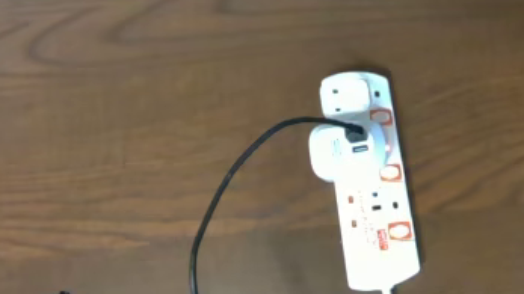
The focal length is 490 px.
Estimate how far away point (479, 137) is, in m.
0.478
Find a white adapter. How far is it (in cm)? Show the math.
Position in the image: (357, 162)
Endpoints: (342, 73), (379, 290)
Apparent size = √((379 − 342)² + (290 − 73)²) = 220 px
Real size ≈ 20.7 cm
Distance from the camera = focal length × real size ÷ apparent size = 490 × 20.7 ÷ 220 = 46.1 cm
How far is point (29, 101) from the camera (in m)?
0.570
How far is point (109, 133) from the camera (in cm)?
54.3
